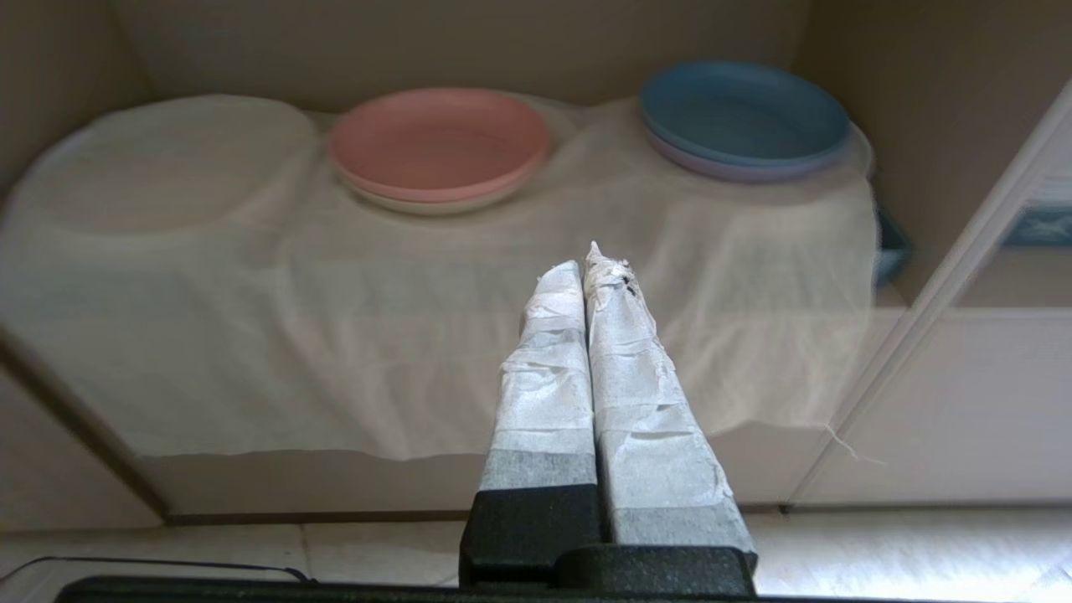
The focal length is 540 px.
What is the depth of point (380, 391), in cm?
48.1
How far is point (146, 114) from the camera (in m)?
0.541
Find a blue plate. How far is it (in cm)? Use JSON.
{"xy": [744, 114], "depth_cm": 53.2}
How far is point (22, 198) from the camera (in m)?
0.434
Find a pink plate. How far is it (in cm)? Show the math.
Location: (440, 143)
Edge pixels: (330, 151), (550, 151)
Apparent size = 550 - 330 = 220 px
Physical size ~ 18.5 cm
Depth = focal length * physical size / apparent size = 540 * 18.5 / 220 = 45.4 cm
